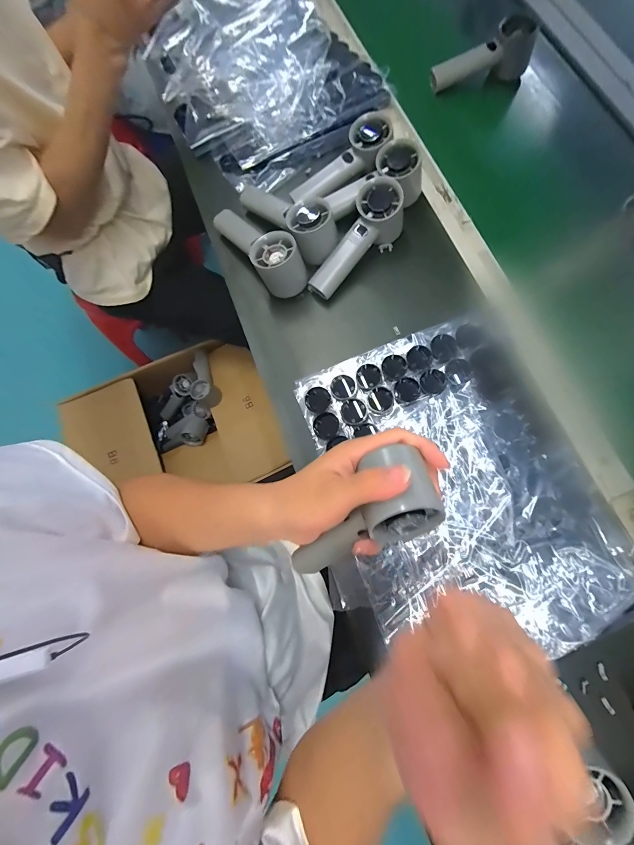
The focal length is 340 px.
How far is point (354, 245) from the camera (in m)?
0.41
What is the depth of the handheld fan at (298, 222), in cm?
45.0
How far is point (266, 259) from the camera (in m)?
0.40
